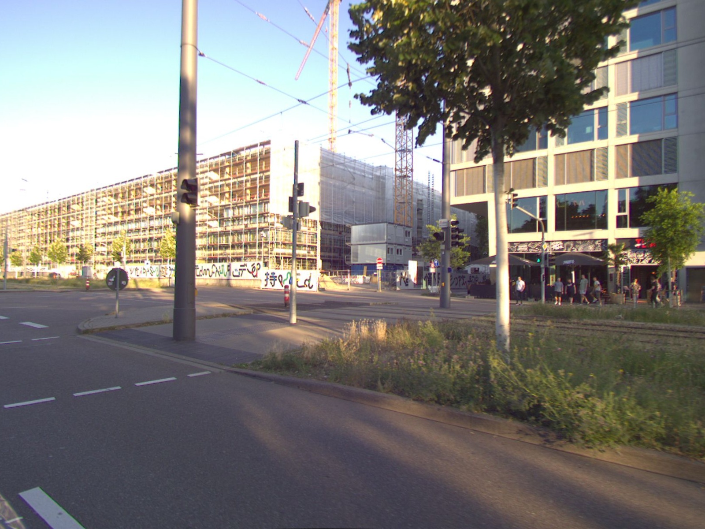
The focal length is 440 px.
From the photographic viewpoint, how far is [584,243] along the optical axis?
35722mm

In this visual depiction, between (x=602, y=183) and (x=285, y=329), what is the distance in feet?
109

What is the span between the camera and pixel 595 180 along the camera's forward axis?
35.3 meters

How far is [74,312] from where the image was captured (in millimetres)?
14395

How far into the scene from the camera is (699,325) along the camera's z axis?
40.3 feet

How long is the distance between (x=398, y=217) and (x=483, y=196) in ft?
108

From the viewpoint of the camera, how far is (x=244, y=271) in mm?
51388

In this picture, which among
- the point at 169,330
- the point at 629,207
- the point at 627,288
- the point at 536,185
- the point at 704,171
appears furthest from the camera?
the point at 536,185

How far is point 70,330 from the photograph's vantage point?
33.7ft

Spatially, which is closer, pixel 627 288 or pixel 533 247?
pixel 627 288

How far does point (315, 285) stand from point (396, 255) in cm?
2283

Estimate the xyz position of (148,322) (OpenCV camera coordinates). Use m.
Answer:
(-5.16, 1.41, 10.80)

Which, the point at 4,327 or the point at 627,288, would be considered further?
the point at 627,288

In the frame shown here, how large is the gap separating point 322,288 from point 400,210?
29.7 meters

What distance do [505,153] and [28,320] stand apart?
13394 millimetres

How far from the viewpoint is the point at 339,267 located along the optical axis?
77.1 meters

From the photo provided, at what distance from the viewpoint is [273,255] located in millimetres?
64020

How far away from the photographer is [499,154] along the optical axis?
222 inches

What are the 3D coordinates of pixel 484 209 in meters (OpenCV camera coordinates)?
(13.08, -5.31, 44.65)

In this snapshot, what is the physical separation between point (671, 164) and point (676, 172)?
66 centimetres

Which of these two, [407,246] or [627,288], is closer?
[627,288]

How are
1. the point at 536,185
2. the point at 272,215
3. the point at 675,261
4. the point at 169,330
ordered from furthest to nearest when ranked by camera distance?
the point at 272,215, the point at 536,185, the point at 675,261, the point at 169,330

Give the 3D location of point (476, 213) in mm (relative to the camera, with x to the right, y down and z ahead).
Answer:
(12897, -5237, 46840)
